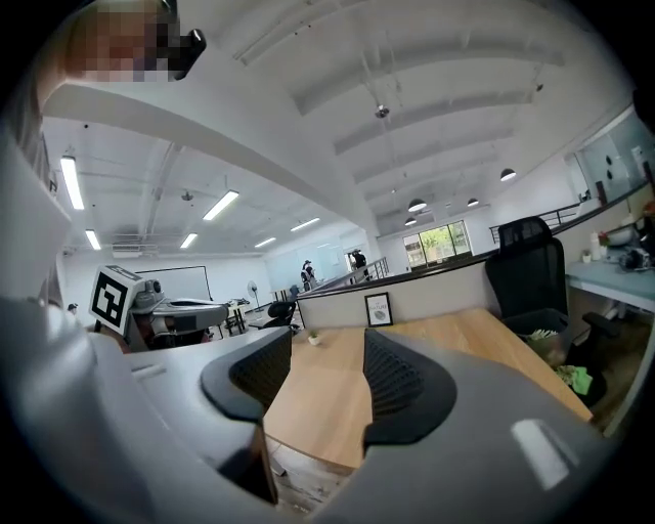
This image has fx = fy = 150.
What's the camera's distance to the spot at pixel (348, 362)?
(A) 3.2 feet
(B) 5.1 feet
(C) 8.3 feet
(D) 2.0 feet
Answer: (D) 2.0 feet
Is it the case that the spot at pixel (393, 128) is closer to the camera than the spot at pixel (388, 173)?
(A) Yes
(B) No
Answer: (A) Yes
Range to the spot at pixel (261, 291)?
(A) 11.0 feet
(B) 19.2 feet
(C) 6.3 feet
(D) 3.6 feet
Answer: (B) 19.2 feet
how far behind the spot at pixel (323, 362), depth-wise, is the spot at pixel (279, 261)?
(A) 5.1 feet
(B) 9.5 feet
(C) 17.8 feet
(D) 33.2 feet
Answer: (C) 17.8 feet
Compute the norm of the vector from the spot at pixel (279, 261) to the spot at pixel (323, 362).
(A) 18.8 feet
(B) 11.8 feet
Answer: (A) 18.8 feet
Tell me how far into the scene the spot at pixel (399, 122) sits, measured from the camera.
(A) 7.9 feet
(B) 13.1 feet
Answer: (A) 7.9 feet
I'm wondering how far the spot at pixel (399, 122) is from the spot at pixel (261, 291).
(A) 60.6 feet
(B) 22.4 feet
(C) 36.8 feet
Answer: (B) 22.4 feet
